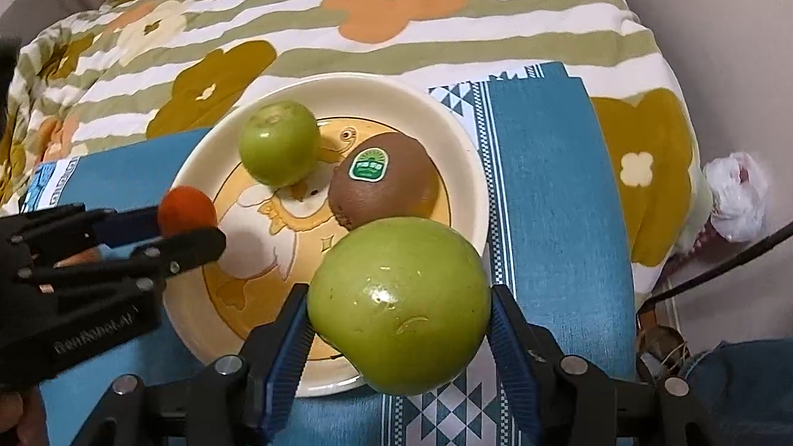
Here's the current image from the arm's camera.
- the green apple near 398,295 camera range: 8.9 cm
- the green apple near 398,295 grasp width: 5.0 cm
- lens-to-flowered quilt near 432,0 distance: 63.1 cm
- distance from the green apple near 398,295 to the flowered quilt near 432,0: 68.2 cm
